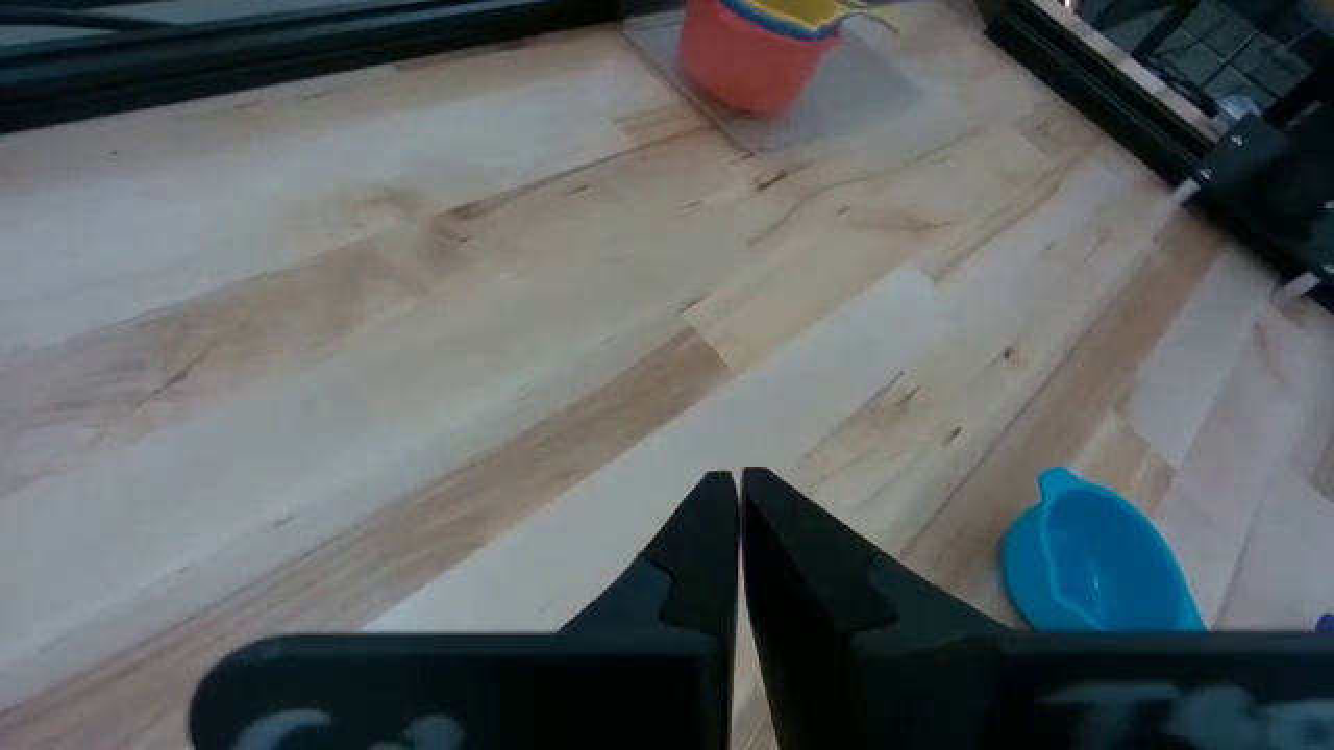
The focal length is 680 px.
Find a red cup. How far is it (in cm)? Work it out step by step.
Pixel: (747, 63)
Edge pixels: (680, 40), (808, 79)
Size in the image = √((808 - 680)² + (79 - 40)²) = 134 px
Real size ≈ 7.4 cm
Depth = focal length · real size / size in the image = 680 · 7.4 / 134 = 37.6 cm
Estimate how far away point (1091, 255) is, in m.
0.437
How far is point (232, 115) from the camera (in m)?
0.280
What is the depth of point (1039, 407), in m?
0.341
